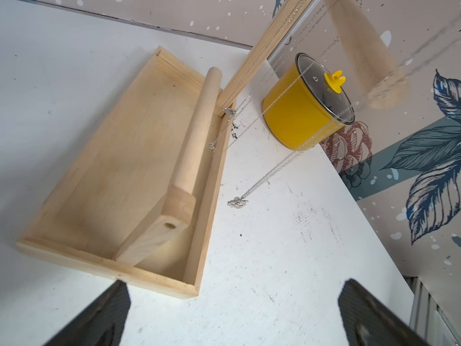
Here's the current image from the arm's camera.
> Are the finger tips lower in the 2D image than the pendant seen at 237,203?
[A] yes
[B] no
A
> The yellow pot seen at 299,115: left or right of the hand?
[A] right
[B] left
A
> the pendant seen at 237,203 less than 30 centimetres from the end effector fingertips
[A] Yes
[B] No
A
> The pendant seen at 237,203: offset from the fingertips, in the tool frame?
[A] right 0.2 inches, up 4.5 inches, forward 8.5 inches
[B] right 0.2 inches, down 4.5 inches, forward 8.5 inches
B
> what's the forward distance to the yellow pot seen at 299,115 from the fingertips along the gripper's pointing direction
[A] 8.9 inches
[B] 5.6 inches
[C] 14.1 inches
C
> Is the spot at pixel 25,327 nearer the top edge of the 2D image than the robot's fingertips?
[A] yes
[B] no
B
